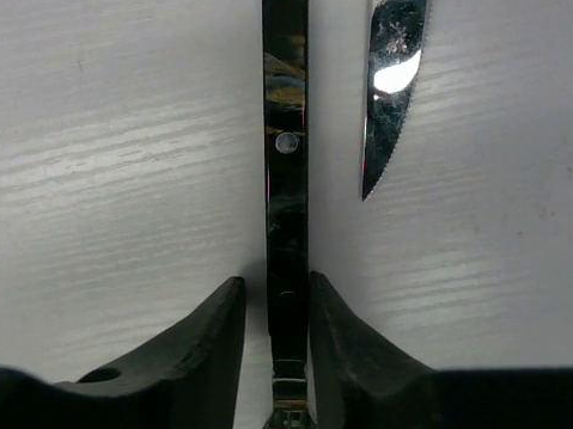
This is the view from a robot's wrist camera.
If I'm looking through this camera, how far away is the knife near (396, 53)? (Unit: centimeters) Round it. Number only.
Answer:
13
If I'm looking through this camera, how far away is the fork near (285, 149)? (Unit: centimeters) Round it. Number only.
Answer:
13
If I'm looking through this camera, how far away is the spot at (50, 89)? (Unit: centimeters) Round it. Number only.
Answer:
14
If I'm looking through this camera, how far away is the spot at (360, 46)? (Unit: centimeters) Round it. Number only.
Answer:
13
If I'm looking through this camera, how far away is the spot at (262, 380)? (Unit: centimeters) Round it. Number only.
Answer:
16
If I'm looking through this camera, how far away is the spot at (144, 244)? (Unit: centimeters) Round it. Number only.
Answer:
15
